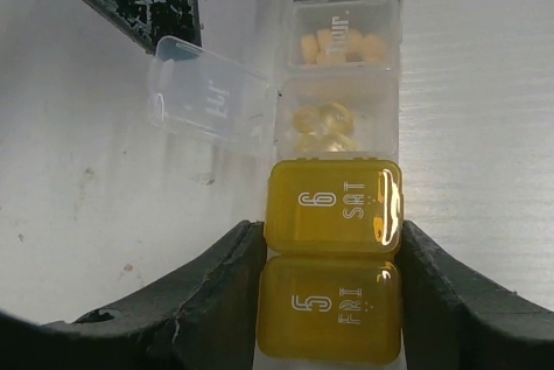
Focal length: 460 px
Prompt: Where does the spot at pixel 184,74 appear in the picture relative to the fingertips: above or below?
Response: above

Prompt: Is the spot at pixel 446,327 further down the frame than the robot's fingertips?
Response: yes

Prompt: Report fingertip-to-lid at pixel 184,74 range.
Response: around 6.7cm

